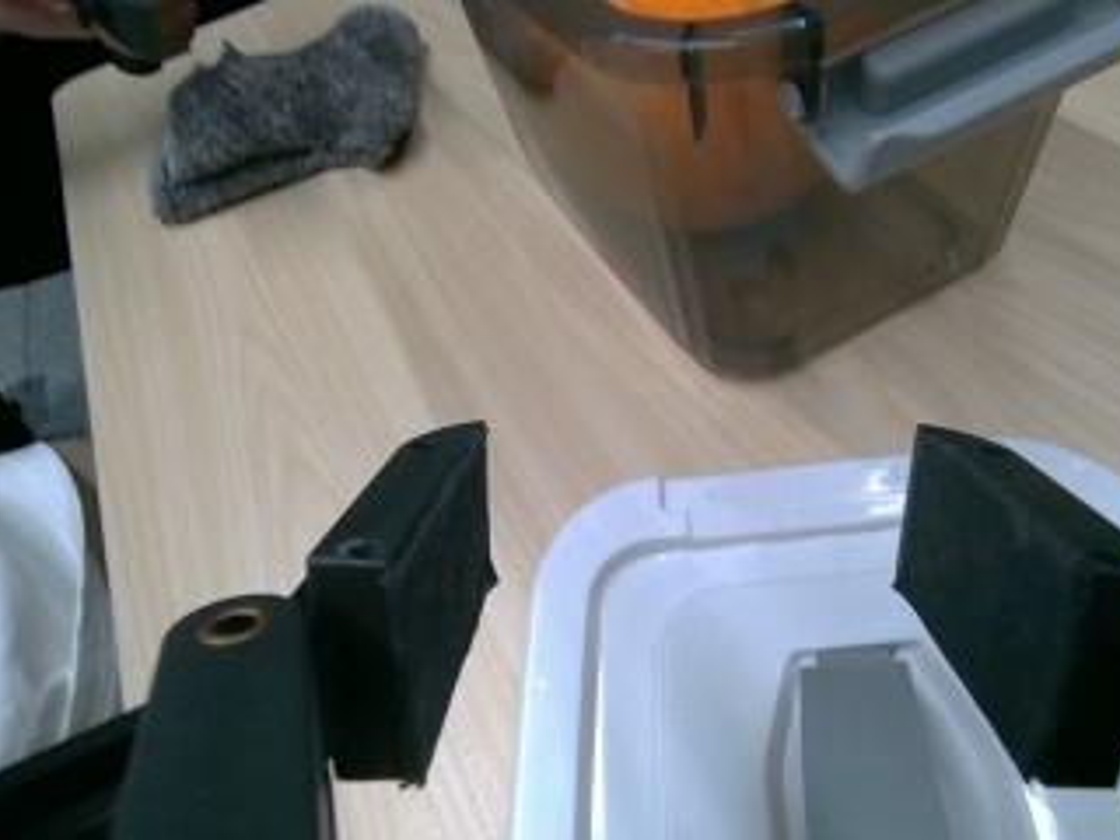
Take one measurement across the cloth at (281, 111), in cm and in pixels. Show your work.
Physical span ~ 13.5 cm
Edge pixels: (161, 146), (416, 73)
Span in pixels = sqrt((416 - 161)**2 + (146 - 73)**2) = 265 px
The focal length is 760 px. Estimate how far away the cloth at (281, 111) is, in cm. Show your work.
Depth = focal length * physical span / span in pixels = 760 * 13.5 / 265 = 38.7 cm
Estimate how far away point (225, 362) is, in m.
0.314
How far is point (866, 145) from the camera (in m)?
0.157
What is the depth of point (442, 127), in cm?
40.1
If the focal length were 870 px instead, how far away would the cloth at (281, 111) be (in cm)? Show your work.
Depth = focal length * physical span / span in pixels = 870 * 13.5 / 265 = 44.3 cm
